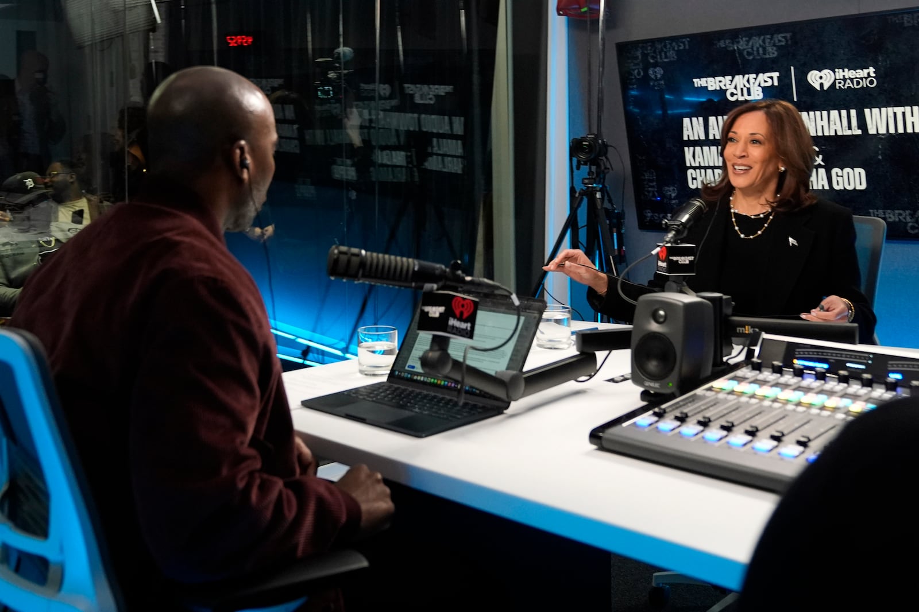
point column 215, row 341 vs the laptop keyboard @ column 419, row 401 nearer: point column 215, row 341
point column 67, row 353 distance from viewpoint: 1.59 metres
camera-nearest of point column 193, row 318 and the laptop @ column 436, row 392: point column 193, row 318
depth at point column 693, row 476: 1.68 metres
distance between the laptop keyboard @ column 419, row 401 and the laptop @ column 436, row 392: 0.04 metres
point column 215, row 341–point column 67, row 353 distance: 0.20 metres
